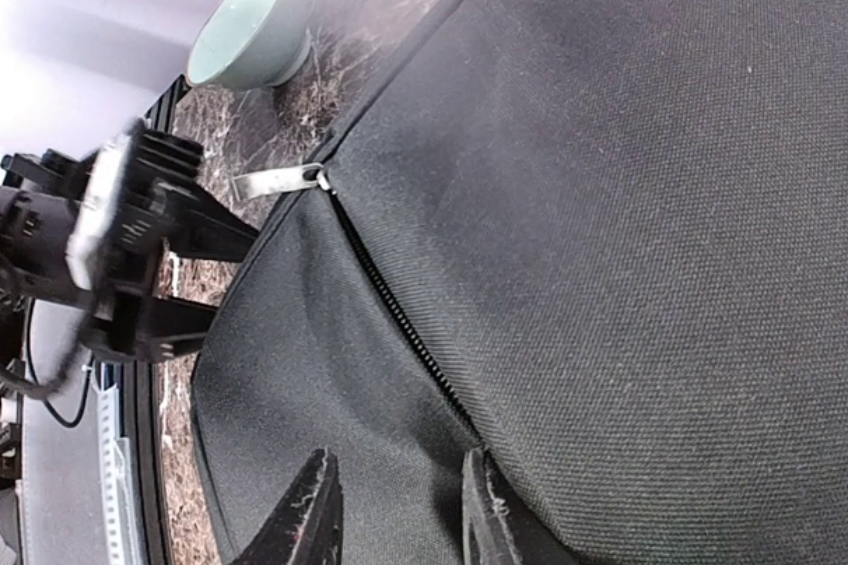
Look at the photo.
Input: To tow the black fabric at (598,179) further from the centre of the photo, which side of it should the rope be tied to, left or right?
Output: right
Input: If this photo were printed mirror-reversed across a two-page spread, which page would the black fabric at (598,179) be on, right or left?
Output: left
